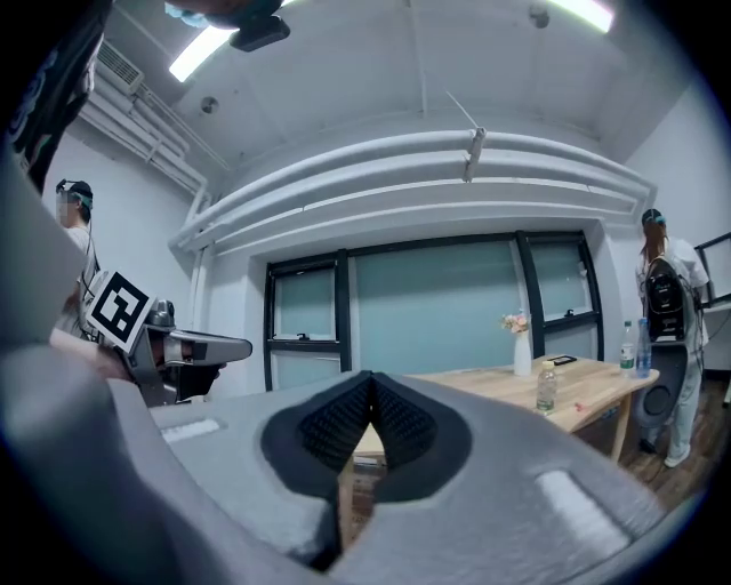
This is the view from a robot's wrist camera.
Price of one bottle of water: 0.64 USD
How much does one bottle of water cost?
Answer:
0.64 USD
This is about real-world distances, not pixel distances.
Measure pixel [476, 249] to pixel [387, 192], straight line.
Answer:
0.96 m
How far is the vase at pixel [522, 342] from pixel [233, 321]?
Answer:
2.32 m
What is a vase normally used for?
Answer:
It is normally used for holding and displaying flowers.
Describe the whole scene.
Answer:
A gripper with dark ridged fingertips points into a white room with pipes running along the wall and ceiling. A wooden table holds a flower vase and some bottles in front of frosted windows. People wearing head-mounted gear stand on the left and right sides.
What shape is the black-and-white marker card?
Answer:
The marker card is square.
